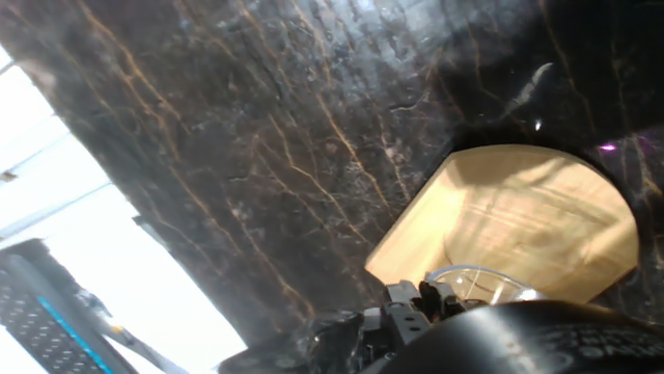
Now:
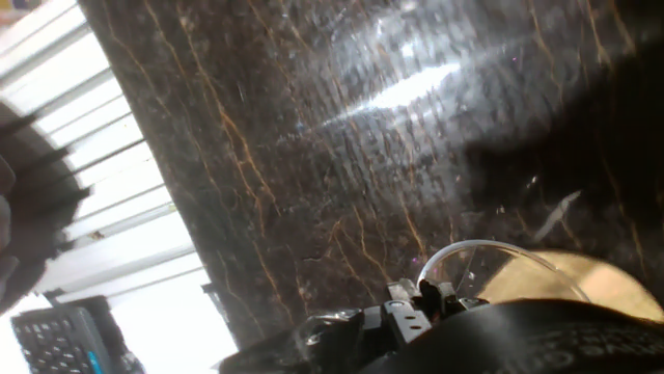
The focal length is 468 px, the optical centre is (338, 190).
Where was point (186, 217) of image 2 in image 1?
[90, 148]
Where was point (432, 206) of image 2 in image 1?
[356, 105]
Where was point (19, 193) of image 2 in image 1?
out of view
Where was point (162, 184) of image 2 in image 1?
[54, 113]
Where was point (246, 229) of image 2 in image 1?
[158, 153]
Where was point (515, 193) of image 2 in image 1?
[447, 79]
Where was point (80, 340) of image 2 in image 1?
[24, 286]
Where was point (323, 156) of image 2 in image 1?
[220, 58]
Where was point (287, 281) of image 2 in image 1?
[218, 204]
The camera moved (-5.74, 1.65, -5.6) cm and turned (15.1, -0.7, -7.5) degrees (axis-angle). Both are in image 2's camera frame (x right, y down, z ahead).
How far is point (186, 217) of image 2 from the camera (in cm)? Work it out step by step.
Same point in image 1: (90, 148)
Lens distortion: small
Corrected for the turn = (90, 148) rotated by (-15.1, 0.7, 7.5) degrees = (96, 240)
Disparity in x = 96 - 186 = -90 px
Pixels from centre = 96 - 338 = -242 px
Depth = (focal length · move right - pixels from centre · move ahead) / disparity = (468 · (-5.74) - (-242) · (-5.6)) / (-90) = (-2686.32 - 1355.2) / (-90) = -4041.52 / (-90) = 44.9 cm
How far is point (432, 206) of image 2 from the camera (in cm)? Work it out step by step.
Same point in image 1: (356, 105)
Lens distortion: small
Corrected for the turn = (356, 105) rotated by (-15.1, 0.7, 7.5) degrees = (364, 232)
Disparity in x = 364 - 432 = -68 px
Pixels from centre = 364 - 338 = 26 px
Depth = (focal length · move right - pixels from centre · move ahead) / disparity = (468 · (-5.74) - 26 · (-5.6)) / (-68) = (-2686.32 - (-145.6)) / (-68) = -2540.72 / (-68) = 37.4 cm
